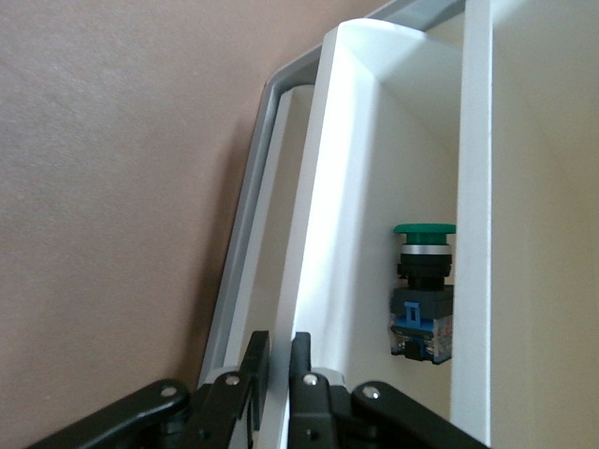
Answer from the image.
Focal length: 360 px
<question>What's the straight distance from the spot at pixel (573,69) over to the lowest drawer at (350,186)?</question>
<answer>roughly 140 mm</answer>
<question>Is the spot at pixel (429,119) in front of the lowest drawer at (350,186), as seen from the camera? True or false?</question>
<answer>false</answer>
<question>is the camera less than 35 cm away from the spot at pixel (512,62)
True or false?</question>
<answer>true</answer>
